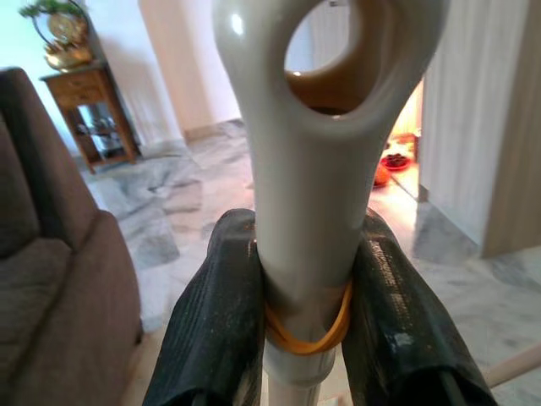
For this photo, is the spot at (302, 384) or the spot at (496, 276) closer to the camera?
the spot at (302, 384)
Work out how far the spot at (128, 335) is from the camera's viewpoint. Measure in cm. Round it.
~89 cm
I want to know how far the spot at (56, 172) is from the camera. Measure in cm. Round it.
~79 cm
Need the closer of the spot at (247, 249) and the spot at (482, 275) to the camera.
the spot at (247, 249)
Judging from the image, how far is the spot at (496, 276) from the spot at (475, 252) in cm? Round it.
~11 cm
